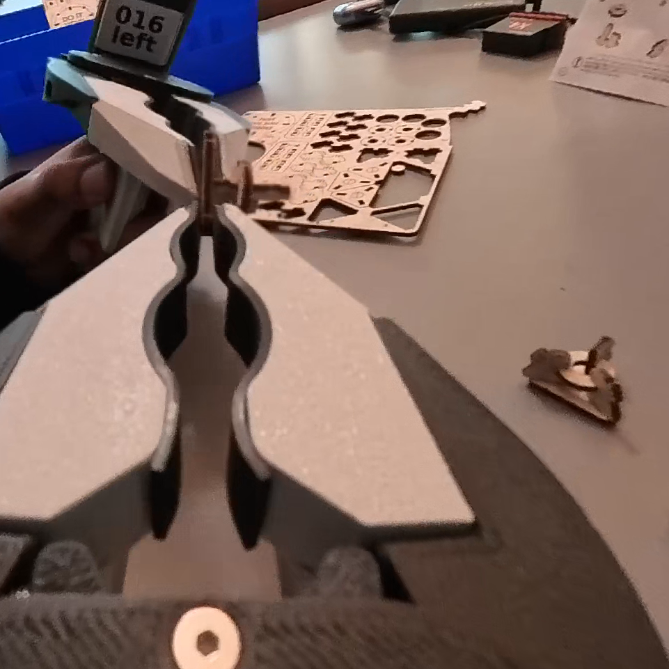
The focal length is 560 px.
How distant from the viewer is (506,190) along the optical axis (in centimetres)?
34.7

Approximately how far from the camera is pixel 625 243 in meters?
0.300

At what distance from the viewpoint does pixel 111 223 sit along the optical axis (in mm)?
197

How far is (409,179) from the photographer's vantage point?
1.202ft

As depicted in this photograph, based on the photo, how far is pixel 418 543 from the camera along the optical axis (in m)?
0.070

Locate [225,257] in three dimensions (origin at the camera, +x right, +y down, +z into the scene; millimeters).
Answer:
(-25, -18, 121)

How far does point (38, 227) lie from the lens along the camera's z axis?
0.245 m

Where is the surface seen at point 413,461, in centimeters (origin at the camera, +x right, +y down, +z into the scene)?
(0.8, 1.5, 7.8)

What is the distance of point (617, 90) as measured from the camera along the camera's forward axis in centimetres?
42.8

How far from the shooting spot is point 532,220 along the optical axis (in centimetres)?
32.2

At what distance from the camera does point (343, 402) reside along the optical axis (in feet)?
0.273
